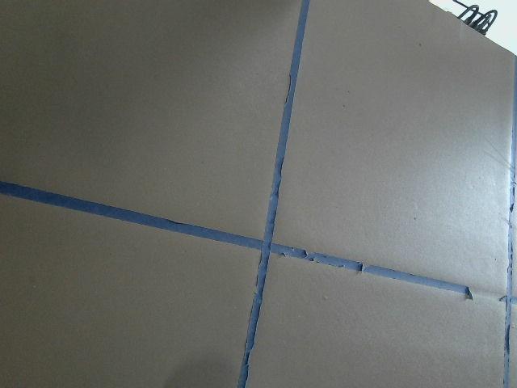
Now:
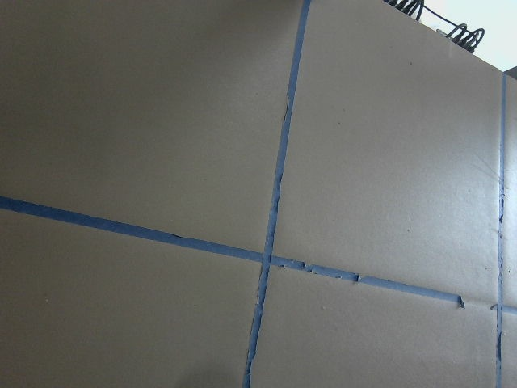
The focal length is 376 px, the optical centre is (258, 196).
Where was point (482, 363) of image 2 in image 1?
[488, 358]
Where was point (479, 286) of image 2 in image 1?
[486, 275]
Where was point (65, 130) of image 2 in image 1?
out of view
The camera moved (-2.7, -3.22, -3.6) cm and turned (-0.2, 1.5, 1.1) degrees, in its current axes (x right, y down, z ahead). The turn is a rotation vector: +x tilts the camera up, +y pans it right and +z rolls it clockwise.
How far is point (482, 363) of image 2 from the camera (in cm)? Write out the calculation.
Same point in image 1: (488, 358)
Lens distortion: small
With the camera's turn undone = (488, 358) rotated by (0.2, -1.5, -1.1) degrees = (477, 350)
Disparity in y = 350 − 363 = -13 px
Pixels from centre = 350 − 196 = 154 px
Depth = (focal length × move down − pixels from centre × move ahead) ÷ disparity = (376 × (-3.22) − 154 × (-3.6)) ÷ (-13) = (-1210.72 − (-554.4)) ÷ (-13) = -656.32 ÷ (-13) = 50.5 cm
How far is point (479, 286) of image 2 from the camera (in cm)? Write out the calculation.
Same point in image 1: (486, 275)
Lens distortion: small
With the camera's turn undone = (486, 275) rotated by (0.2, -1.5, -1.1) degrees = (474, 268)
Disparity in y = 268 − 286 = -18 px
Pixels from centre = 268 − 196 = 72 px
Depth = (focal length × move down − pixels from centre × move ahead) ÷ disparity = (376 × (-3.22) − 72 × (-3.6)) ÷ (-18) = (-1210.72 − (-259.2)) ÷ (-18) = -951.52 ÷ (-18) = 52.9 cm
